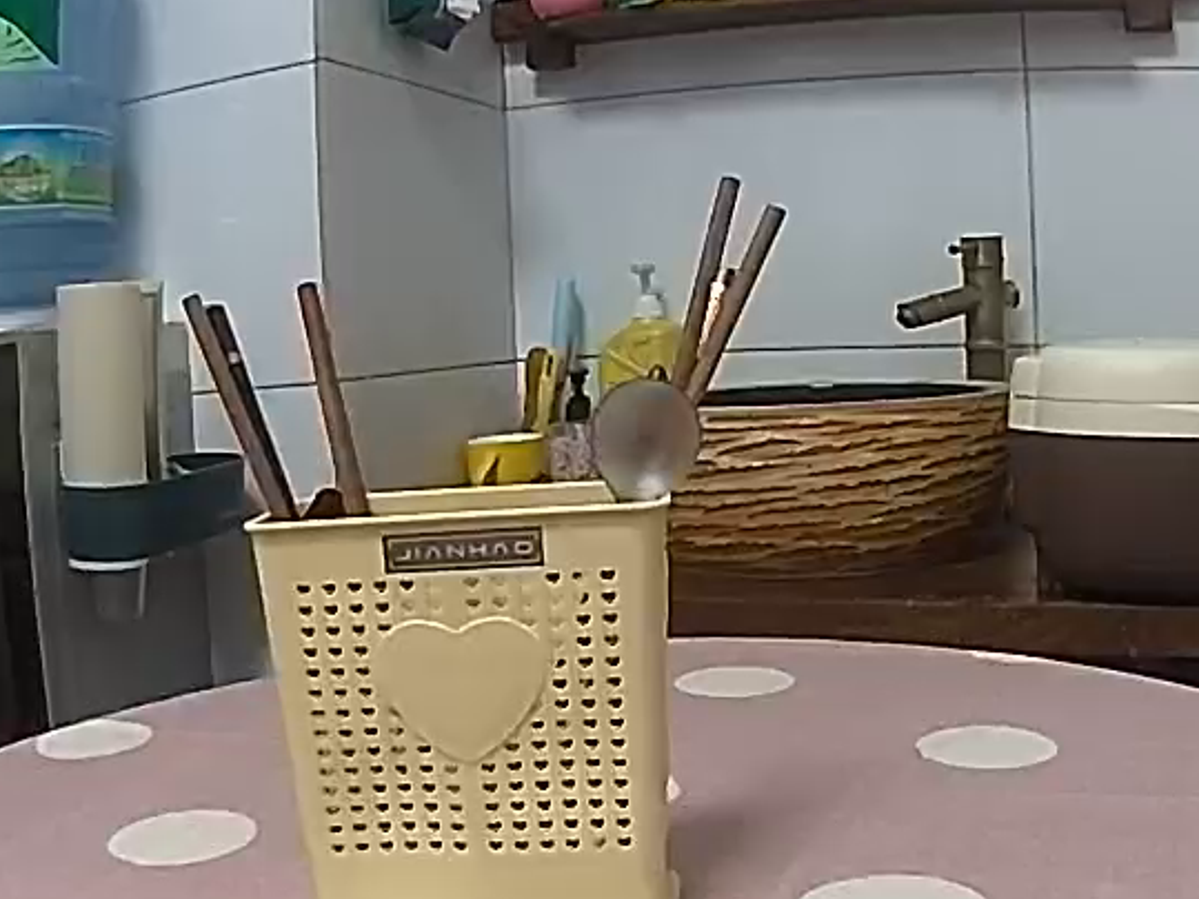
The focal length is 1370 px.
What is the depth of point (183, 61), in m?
1.156
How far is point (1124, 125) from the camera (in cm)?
131.8
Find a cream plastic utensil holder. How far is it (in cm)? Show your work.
Position in the image: (467, 640)
Edge pixels: (282, 720), (666, 712)
Span in the image = √((666 − 282)² + (720 − 712)²) = 384 px
Physical span ≈ 13.2 cm
Distance from the camera = focal length × physical span / span in the image = 1370 × 13.2 / 384 = 47.1 cm
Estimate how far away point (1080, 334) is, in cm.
138.1
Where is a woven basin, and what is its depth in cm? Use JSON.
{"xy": [813, 480], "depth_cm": 106.0}
